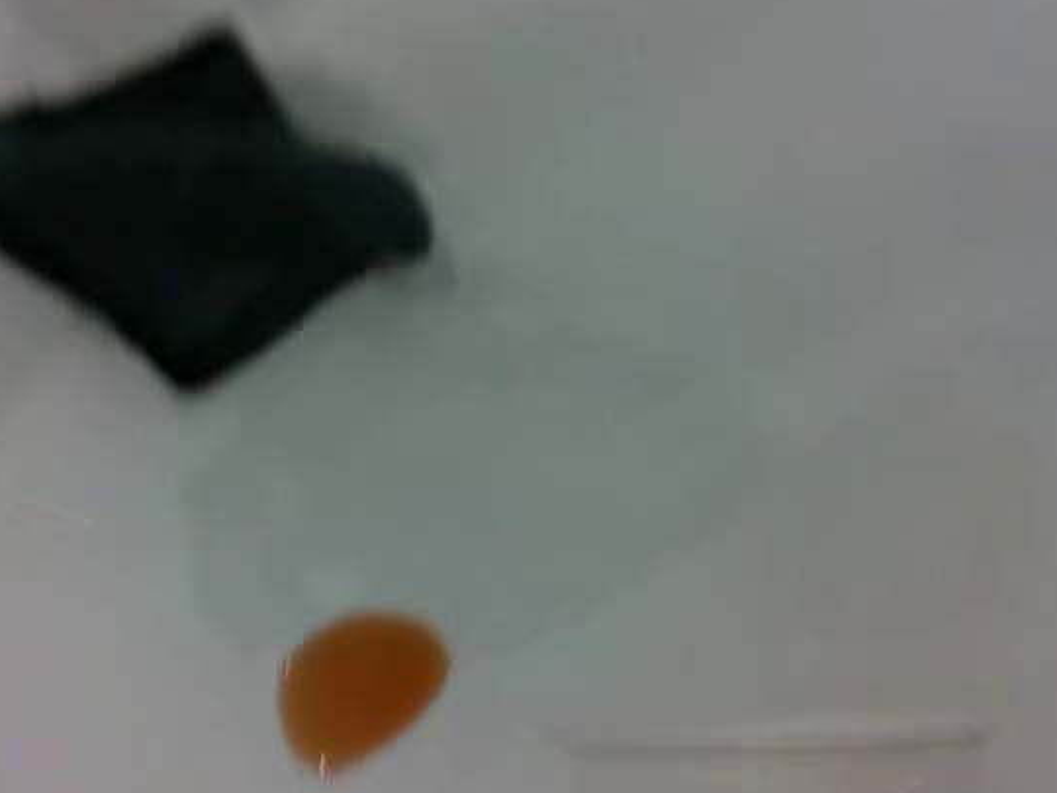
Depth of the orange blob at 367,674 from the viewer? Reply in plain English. The camera sees the orange blob at 367,674 at a depth of 273 mm.
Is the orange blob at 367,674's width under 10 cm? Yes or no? yes
